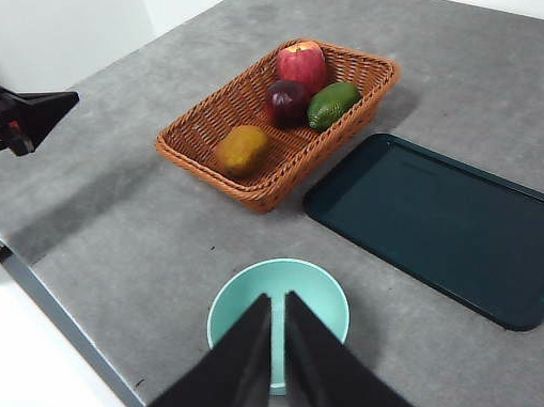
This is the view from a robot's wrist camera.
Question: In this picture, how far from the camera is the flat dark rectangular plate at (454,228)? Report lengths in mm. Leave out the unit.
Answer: 498

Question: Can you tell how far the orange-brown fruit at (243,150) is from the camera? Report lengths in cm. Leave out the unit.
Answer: 55.4

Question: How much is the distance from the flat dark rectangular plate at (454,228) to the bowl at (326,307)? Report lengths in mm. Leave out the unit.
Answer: 168

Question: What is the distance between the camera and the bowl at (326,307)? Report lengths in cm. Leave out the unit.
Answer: 43.5

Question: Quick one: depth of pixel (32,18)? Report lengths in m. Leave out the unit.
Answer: 1.283

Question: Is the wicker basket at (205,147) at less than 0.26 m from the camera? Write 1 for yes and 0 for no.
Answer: 0

